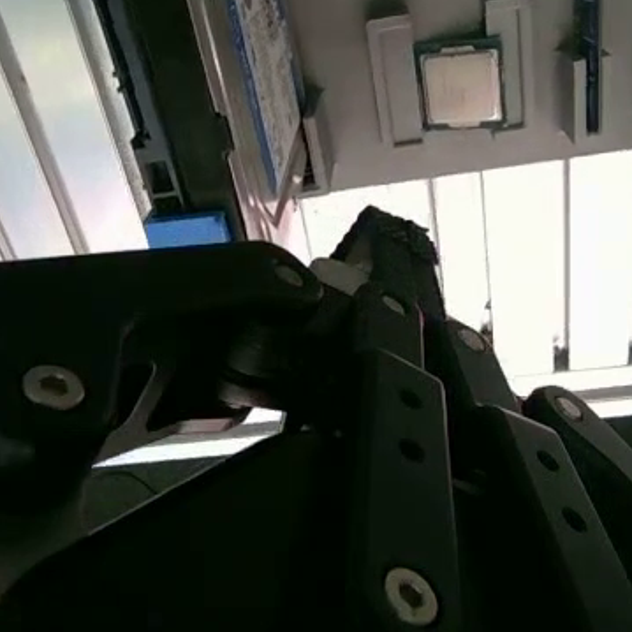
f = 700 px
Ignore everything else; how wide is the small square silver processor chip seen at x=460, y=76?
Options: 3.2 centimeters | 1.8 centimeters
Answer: 3.2 centimeters
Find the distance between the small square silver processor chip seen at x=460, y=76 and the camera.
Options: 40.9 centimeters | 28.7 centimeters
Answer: 28.7 centimeters
